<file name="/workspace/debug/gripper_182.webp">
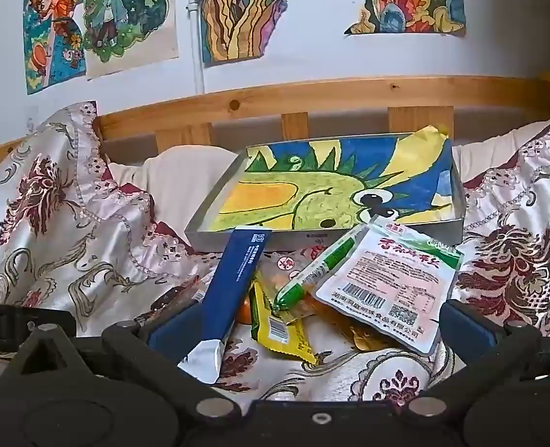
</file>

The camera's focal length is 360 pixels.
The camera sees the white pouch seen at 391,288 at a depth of 0.275 m.
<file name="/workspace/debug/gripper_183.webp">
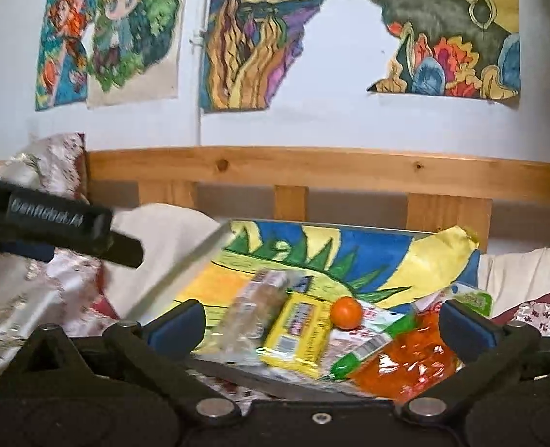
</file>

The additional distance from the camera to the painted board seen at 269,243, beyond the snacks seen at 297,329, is 0.189 m.
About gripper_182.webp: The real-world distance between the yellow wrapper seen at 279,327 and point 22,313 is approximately 0.195 m.
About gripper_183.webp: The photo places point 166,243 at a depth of 0.513 m.
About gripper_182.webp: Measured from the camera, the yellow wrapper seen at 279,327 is 0.284 m away.
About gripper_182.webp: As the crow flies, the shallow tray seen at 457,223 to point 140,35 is 0.720 m.
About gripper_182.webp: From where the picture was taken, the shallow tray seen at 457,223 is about 0.352 m away.
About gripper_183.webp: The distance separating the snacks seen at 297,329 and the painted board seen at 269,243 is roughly 0.204 m.
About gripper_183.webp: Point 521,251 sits 0.423 m from the camera.
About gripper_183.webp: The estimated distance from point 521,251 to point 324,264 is 0.283 m.
